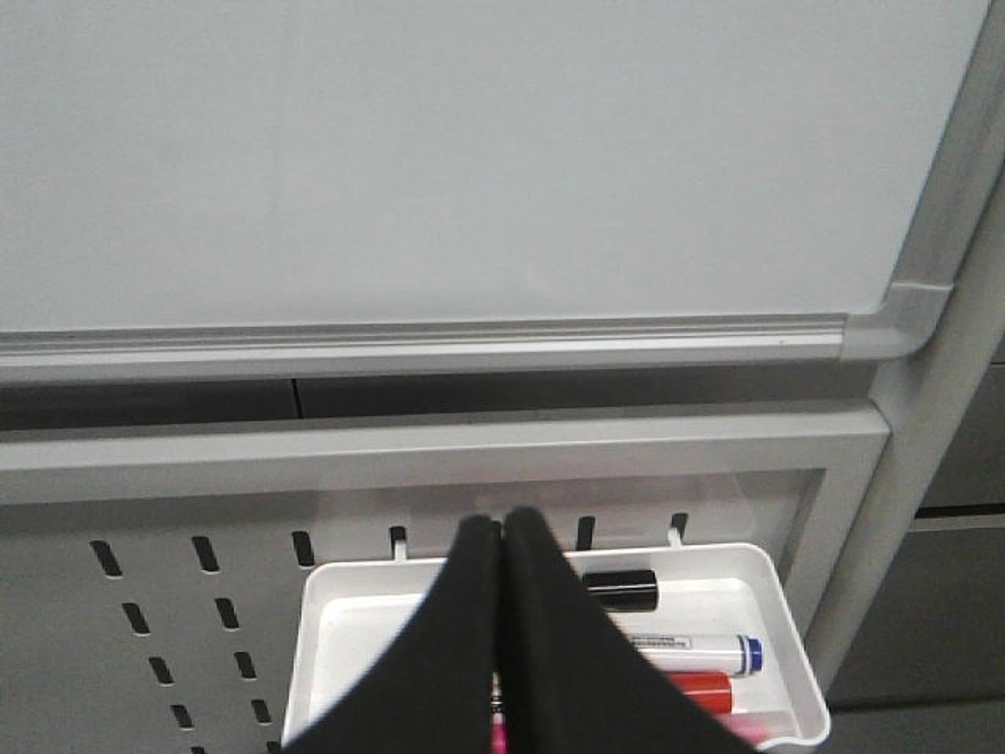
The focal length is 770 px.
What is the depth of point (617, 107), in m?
0.213
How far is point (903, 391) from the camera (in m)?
0.288
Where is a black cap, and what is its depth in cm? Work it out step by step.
Location: (624, 589)
Edges: (620, 570), (620, 611)
Size in pixels = 611 - 570 = 41 px
Real size: about 1.7 cm
Depth = focal length * real size / size in pixels = 770 * 1.7 / 41 = 31.9 cm
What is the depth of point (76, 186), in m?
0.215
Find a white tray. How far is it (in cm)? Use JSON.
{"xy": [793, 662], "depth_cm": 30.4}
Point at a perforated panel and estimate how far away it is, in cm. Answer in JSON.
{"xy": [175, 614], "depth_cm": 34.6}
